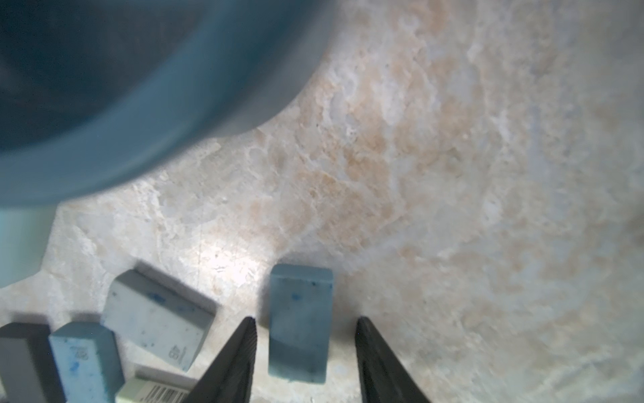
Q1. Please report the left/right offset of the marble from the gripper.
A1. right by 5.0 cm

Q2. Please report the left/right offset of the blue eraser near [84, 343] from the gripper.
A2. left by 10.3 cm

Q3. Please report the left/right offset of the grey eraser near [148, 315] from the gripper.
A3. left by 6.9 cm

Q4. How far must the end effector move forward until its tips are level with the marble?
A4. about 1.6 cm

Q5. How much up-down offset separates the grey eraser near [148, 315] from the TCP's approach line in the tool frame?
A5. up by 0.4 cm

